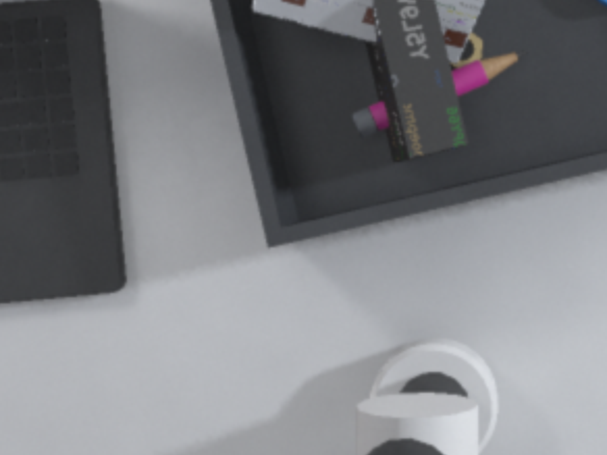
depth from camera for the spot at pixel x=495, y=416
roughly 86.4 cm
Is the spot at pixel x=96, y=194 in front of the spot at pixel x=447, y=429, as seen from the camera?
nope
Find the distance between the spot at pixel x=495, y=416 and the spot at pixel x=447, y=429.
roughly 19.6 cm
